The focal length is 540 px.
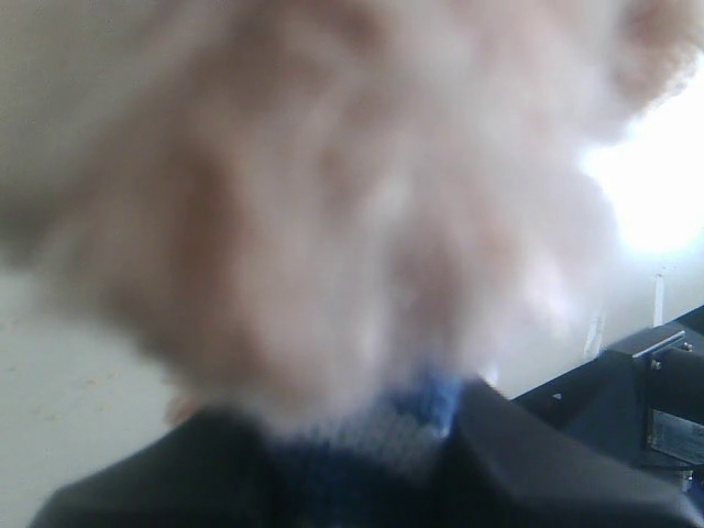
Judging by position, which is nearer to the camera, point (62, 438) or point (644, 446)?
point (62, 438)

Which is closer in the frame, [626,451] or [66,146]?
[66,146]

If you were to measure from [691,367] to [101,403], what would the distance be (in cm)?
48.8

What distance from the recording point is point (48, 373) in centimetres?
20.5

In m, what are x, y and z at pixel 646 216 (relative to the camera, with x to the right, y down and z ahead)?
(0.284, -0.022, 0.524)

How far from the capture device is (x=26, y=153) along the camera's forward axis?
19.1cm

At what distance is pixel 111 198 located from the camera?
202 millimetres

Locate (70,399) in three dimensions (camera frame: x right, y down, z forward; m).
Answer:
(-0.107, 0.062, 0.210)

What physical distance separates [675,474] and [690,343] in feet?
0.413

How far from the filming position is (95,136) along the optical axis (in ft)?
0.655

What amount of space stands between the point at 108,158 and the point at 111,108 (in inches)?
0.73

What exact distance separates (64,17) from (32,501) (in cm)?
17.9

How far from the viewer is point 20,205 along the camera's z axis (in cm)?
19.3

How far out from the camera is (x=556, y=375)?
451mm

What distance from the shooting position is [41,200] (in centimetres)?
19.6

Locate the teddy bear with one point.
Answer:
(329, 219)

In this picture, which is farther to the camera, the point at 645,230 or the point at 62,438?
the point at 645,230

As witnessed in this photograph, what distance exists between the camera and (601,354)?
494 millimetres
